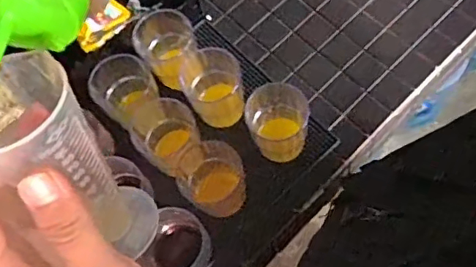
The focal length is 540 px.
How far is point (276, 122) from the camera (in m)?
0.682
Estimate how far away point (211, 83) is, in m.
0.691
